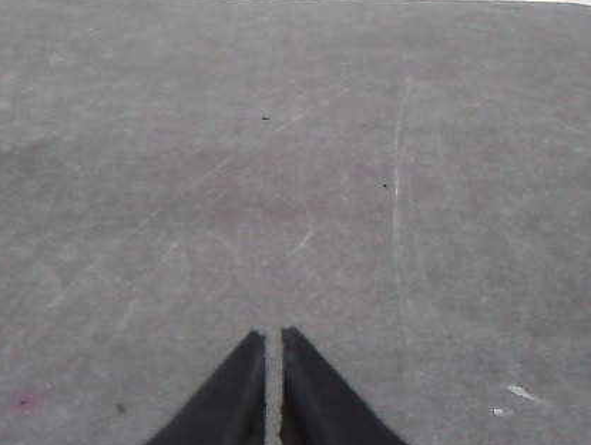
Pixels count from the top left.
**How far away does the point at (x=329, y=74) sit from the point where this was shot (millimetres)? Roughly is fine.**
516 millimeters

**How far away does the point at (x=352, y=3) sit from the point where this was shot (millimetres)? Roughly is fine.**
675 millimeters

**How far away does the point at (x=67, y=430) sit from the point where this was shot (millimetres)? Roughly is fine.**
237 millimeters

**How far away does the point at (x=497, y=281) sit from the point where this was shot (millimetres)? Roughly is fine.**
319 millimeters

